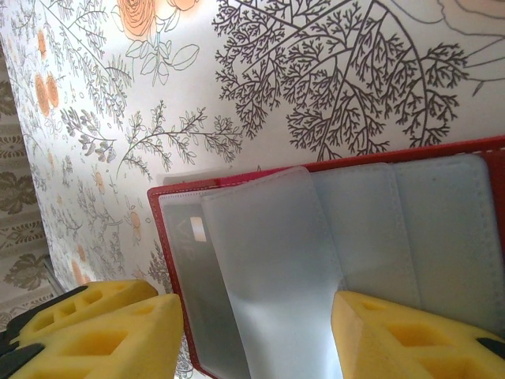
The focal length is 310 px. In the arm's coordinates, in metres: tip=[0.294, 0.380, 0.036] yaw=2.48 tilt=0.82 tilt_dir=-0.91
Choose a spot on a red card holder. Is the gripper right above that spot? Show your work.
Red card holder: at (490, 149)
Spot straight below the gripper: (270, 299)
Gap right in the picture ≈ 0.048 m
Gap up in the picture ≈ 0.050 m
Picture right, in the arm's axes = (cos(yaw), sin(yaw)) = (cos(2.48), sin(2.48)) = (-0.789, 0.614)
Picture up, in the arm's axes = (-sin(yaw), cos(yaw)) = (-0.614, -0.789)
Move = gap right × picture right + gap up × picture up = 0.048 × (-0.789, 0.614) + 0.050 × (-0.614, -0.789) = (-0.069, -0.010) m
Goal = tip + move = (0.294, 0.380) + (-0.069, -0.010) = (0.225, 0.370) m
Distance to move = √((-0.069)² + (-0.010)²) = 0.070 m
Lined up (within 0.02 m)? 0.070 ≥ 0.02, so no
